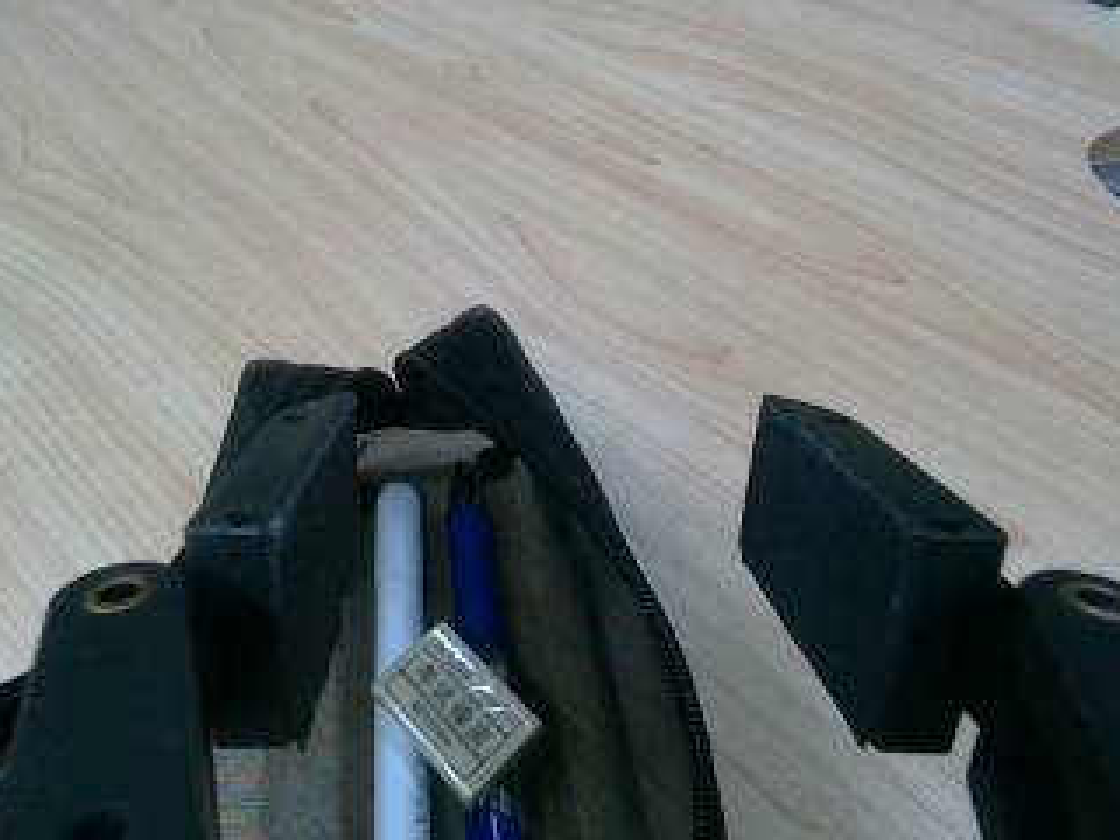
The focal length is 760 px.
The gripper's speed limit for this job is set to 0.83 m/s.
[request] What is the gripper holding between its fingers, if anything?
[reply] Nothing
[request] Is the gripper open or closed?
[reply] The gripper is open.
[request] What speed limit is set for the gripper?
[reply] 0.83 m/s
[request] Work out how long the small labelled eraser near column 456, row 694 is. (Unit: cm)
[reply] 3.4
[request] will need to grip the small labelled eraser near column 456, row 694, how wide is it
(Unit: cm)
[reply] 2.3
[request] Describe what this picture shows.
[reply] Two dark gripper fingers are over a wood-grain table, near an open dark pencil case with a white pen, a blue pen and a small labelled eraser in it.
